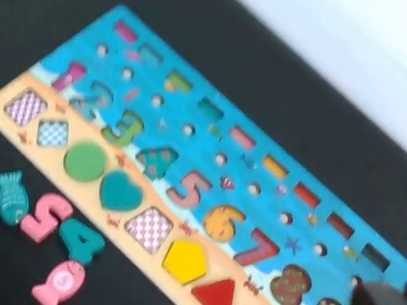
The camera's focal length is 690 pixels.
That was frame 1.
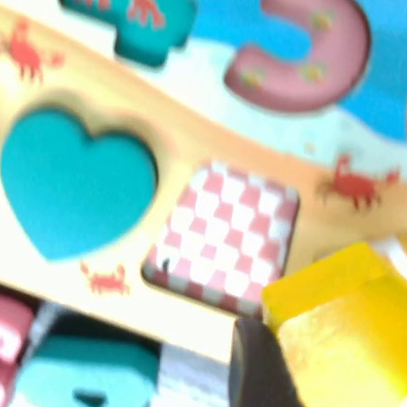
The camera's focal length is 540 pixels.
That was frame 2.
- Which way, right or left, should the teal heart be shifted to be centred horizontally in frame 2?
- Right.
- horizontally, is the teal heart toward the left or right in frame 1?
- Left.
